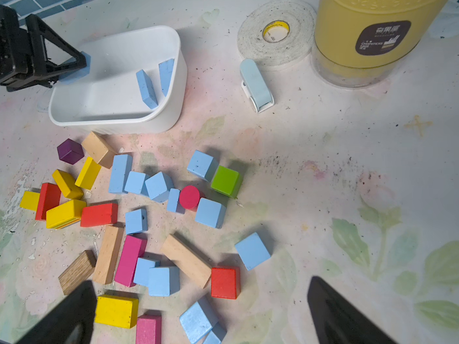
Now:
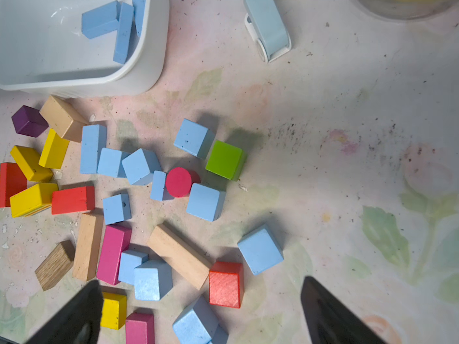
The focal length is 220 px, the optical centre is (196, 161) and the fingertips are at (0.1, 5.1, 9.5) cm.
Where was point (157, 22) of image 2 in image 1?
[179, 82]
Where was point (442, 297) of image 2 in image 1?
[397, 291]
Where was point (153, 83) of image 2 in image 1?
[172, 125]
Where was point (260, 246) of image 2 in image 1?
[252, 246]
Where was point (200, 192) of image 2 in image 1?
[206, 204]
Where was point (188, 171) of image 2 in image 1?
[197, 188]
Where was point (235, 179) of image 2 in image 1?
[233, 197]
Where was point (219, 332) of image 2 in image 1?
[219, 327]
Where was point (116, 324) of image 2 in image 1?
[128, 323]
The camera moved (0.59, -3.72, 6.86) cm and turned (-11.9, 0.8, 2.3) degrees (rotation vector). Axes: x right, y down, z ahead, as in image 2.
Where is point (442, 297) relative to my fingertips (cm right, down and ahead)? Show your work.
Match in image 1: (397, 291)
Lens distortion: small
Without the rotation = (397, 291) rotated by (11.9, -0.8, -2.3) degrees = (378, 227)
Shift in y = 227 - 297 = -70 px
Pixels from centre = 227 - 161 = 66 px
Depth = (focal length · move down - pixels from centre · move ahead) / shift = (220 · (-3.72) - 66 · 6.86) / (-70) = (-818.4 - 452.76) / (-70) = -1271.16 / (-70) = 18.2 cm
Right of the camera ≈ 20.5 cm
Down from the camera ≈ 10.6 cm
From the fingertips = (right, down, depth) - fingertips = (20.5, 10.6, 18.2) - (0.1, 5.1, 9.5) = (20.4, 5.5, 8.7) cm
If I closed now, would that point be between the fingertips? no
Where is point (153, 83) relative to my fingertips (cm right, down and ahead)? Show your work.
Match in image 1: (172, 125)
Lens distortion: small
Without the rotation = (172, 125) rotated by (11.9, -0.8, -2.3) degrees = (165, 77)
Shift in x = 165 - 153 = 12 px
Pixels from centre = 165 - 196 = -31 px
Depth = (focal length · move right - pixels from centre · move ahead) / shift = (220 · 0.59 - (-31) · 6.86) / 12 = (129.8 - (-212.66)) / 12 = 342.46 / 12 = 28.5 cm
Right of the camera ≈ -5.5 cm
Down from the camera ≈ -9.5 cm
From the fingertips = (right, down, depth) - fingertips = (-5.5, -9.5, 28.5) - (0.1, 5.1, 9.5) = (-5.6, -14.6, 19.0) cm
If I closed now, would that point be between the fingertips? no
